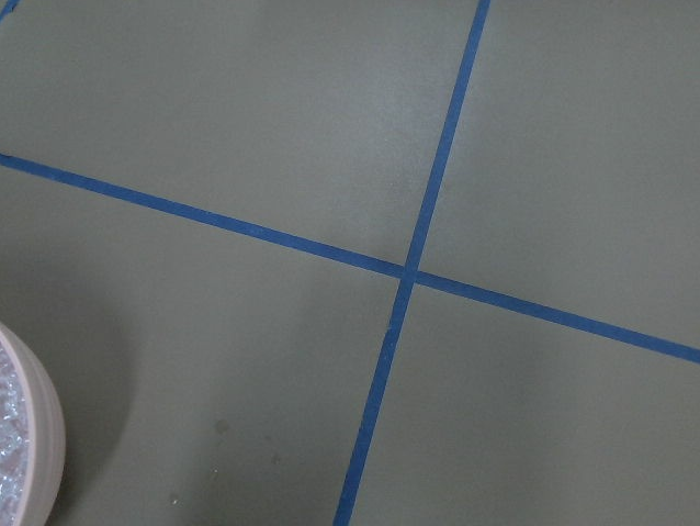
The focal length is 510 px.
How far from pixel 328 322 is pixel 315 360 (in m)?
0.029

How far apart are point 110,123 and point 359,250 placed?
9.05 inches

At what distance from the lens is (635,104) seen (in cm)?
42.6

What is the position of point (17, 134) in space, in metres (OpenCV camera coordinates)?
(-0.270, -0.104, 0.410)

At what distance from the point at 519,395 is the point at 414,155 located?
0.655 ft

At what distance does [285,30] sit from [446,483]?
0.385m

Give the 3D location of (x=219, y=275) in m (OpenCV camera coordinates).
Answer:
(-0.097, 0.009, 0.379)

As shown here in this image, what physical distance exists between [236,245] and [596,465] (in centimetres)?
29.8

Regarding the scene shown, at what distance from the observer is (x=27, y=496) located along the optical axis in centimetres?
24.5

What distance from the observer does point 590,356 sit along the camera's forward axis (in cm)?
36.6

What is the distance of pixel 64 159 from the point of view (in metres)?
0.404

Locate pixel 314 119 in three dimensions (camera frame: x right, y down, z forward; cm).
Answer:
(-2.9, -11.9, 41.8)

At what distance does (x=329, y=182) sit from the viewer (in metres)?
0.402

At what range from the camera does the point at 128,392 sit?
1.159 feet

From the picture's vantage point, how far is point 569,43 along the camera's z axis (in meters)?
0.443

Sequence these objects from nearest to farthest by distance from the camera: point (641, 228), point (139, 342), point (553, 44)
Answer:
point (139, 342)
point (641, 228)
point (553, 44)

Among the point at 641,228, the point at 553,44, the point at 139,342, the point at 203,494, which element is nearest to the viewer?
the point at 203,494

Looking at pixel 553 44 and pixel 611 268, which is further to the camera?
pixel 553 44

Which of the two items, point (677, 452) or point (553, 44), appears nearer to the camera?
point (677, 452)

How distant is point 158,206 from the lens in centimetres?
39.3

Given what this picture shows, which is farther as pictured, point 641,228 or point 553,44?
point 553,44

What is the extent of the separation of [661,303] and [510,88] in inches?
8.23

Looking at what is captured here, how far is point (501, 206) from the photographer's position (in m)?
0.398
